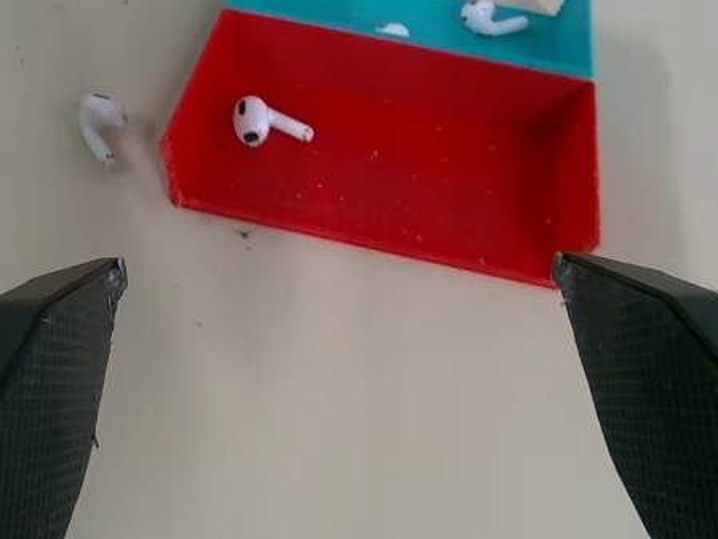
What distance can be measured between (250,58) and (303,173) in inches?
2.24

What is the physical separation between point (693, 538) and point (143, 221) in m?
0.206

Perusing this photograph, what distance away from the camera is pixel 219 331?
0.219 metres

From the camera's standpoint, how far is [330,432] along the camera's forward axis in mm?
207

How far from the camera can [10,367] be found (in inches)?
2.51

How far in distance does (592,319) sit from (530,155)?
18.2cm

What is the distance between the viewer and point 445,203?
24.9 centimetres

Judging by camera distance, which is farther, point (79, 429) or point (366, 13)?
point (366, 13)

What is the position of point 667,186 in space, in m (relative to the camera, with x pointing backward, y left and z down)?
(-0.268, -0.127, -0.035)

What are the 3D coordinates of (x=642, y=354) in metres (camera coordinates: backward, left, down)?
(-0.082, -0.035, 0.010)

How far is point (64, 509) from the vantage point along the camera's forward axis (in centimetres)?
7.7

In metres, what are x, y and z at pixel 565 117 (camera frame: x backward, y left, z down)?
(-0.260, -0.084, -0.062)

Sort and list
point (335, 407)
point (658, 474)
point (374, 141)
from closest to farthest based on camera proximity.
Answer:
point (658, 474) < point (335, 407) < point (374, 141)

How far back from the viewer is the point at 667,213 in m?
0.261

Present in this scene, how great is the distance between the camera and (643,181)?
268mm

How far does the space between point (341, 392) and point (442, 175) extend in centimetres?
9.7

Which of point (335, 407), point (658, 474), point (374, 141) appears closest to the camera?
point (658, 474)

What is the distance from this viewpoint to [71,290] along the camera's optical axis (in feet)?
0.268

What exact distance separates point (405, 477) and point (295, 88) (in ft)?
0.535

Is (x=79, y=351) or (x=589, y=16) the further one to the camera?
(x=589, y=16)

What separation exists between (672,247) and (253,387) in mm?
169

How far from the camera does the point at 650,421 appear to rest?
0.080m
